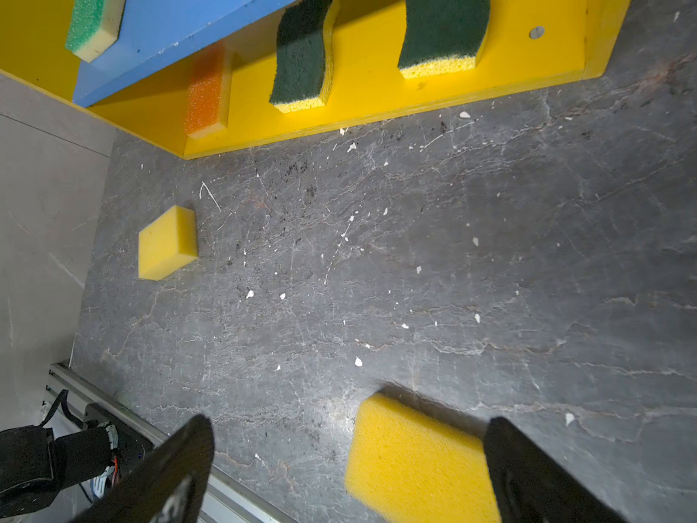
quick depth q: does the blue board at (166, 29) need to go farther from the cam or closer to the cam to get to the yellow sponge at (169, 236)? farther
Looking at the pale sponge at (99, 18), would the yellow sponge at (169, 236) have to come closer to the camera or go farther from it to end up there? closer
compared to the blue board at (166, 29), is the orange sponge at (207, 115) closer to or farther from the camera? farther
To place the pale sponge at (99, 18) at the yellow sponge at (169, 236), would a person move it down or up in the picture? down
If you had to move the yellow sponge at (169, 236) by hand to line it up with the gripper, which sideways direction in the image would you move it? right
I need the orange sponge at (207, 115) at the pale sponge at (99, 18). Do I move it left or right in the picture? left
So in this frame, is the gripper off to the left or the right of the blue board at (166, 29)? right
